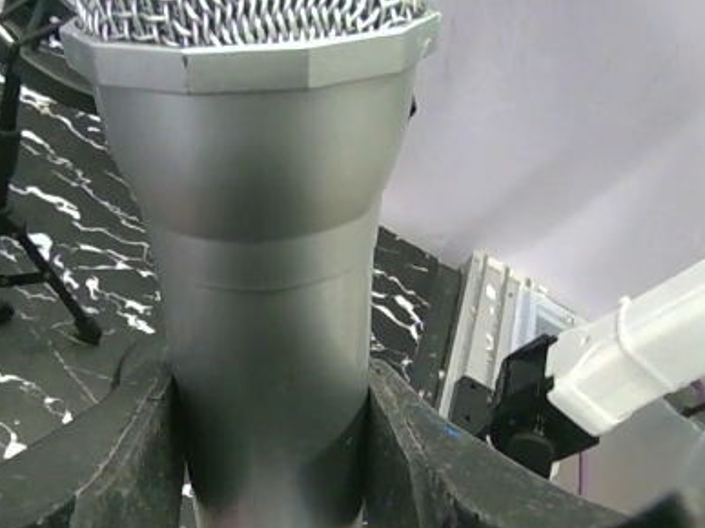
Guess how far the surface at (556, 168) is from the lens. From where the picture was taken, the surface at (556, 168) is about 29.5 inches away.
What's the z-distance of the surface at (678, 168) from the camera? The estimated depth of the surface at (678, 168) from the camera is 28.5 inches.
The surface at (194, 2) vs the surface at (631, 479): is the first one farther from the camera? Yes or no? no
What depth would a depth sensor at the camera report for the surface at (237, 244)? The distance from the camera to the surface at (237, 244) comes out to 3.6 inches.
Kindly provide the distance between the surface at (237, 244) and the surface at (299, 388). The Euclidean distance from the surface at (237, 244) to the surface at (299, 388) measures 1.0 inches.
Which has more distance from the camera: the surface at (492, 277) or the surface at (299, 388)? Of the surface at (299, 388) and the surface at (492, 277), the one sitting further away is the surface at (492, 277).
